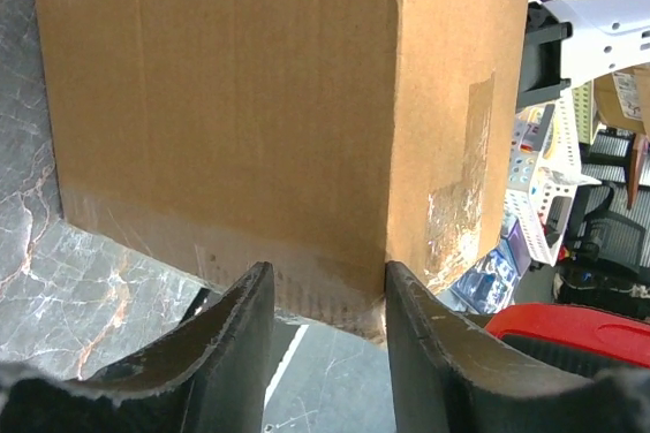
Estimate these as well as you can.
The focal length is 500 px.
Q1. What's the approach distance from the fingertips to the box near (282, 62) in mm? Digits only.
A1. 45

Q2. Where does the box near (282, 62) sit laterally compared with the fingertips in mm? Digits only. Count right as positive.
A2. -13

